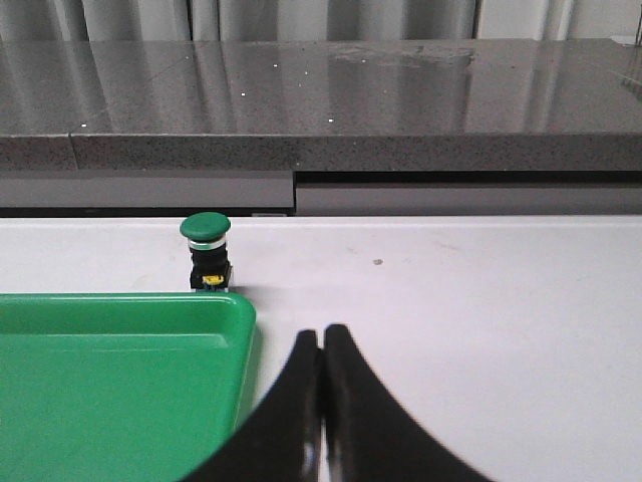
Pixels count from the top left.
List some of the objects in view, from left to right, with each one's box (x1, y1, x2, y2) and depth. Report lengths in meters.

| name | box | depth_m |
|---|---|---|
| green tray | [0, 293, 255, 482] | 0.341 |
| black jar with green lid | [180, 212, 232, 290] | 0.374 |

